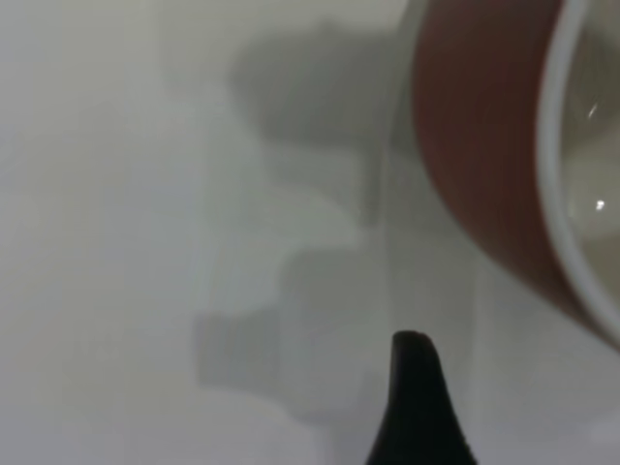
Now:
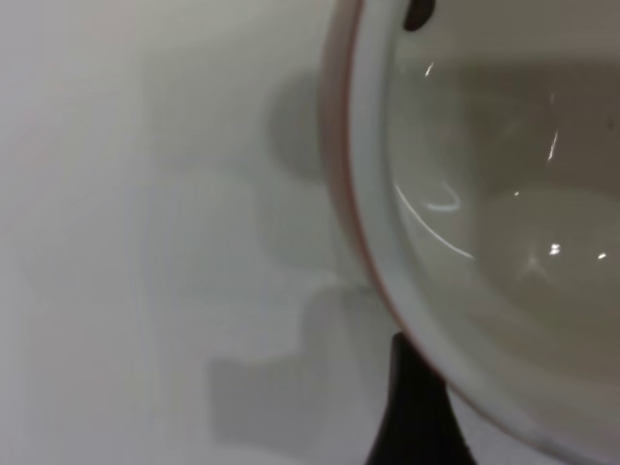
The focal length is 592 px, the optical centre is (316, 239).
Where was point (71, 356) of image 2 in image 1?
out of view
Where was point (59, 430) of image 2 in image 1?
out of view
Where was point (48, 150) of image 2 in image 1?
out of view
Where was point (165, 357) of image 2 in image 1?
out of view
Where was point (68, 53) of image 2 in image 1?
out of view
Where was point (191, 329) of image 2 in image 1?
out of view
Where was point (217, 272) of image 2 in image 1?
out of view
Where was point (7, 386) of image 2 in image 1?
out of view
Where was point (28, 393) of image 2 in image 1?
out of view
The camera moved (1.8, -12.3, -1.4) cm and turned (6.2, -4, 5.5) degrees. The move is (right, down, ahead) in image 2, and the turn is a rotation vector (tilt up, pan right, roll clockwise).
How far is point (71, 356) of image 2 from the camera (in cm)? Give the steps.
Same point in image 1: out of view, so can't triangulate
Depth ≈ 19.2 cm
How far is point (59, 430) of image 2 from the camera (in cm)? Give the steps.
Same point in image 1: out of view, so can't triangulate
Depth ≈ 19.7 cm
